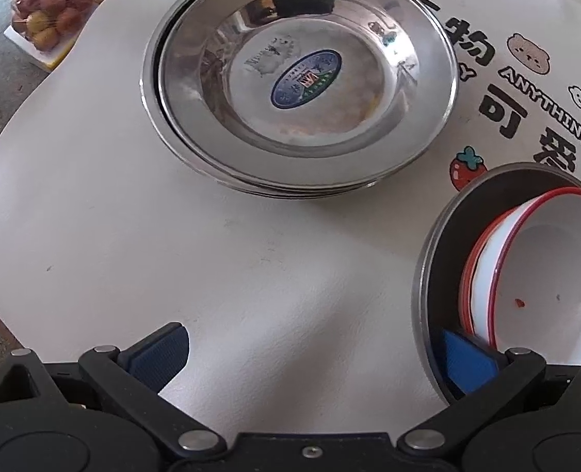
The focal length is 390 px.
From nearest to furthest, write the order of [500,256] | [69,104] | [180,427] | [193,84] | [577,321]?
[180,427] → [500,256] → [577,321] → [193,84] → [69,104]

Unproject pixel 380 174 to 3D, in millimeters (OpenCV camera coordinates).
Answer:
(40, -28, 167)

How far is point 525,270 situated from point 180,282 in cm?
16.8

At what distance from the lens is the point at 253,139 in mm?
191

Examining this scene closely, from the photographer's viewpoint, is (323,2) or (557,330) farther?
(323,2)

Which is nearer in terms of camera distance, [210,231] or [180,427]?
[180,427]

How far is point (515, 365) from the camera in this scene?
8.3cm

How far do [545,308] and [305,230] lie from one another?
0.420ft

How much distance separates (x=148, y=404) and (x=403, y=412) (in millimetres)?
146

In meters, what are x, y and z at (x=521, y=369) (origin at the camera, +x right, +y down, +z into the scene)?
(0.058, 0.034, 0.080)

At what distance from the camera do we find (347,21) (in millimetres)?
210

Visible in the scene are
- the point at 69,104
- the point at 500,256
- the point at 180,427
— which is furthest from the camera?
the point at 69,104

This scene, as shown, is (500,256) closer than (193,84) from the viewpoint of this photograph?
Yes

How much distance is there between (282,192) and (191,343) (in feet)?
0.284

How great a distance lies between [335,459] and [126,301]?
16.2cm

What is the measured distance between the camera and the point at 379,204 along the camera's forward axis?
19.8 centimetres

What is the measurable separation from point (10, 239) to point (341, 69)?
0.745ft

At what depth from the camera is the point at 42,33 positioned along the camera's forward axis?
0.718 metres

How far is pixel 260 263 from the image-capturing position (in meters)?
0.191

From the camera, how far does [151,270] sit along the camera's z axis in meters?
0.190

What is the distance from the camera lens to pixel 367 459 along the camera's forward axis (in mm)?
53

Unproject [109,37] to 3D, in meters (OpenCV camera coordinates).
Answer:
(-0.127, -0.136, 0.220)

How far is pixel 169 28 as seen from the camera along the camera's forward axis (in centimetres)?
18.8
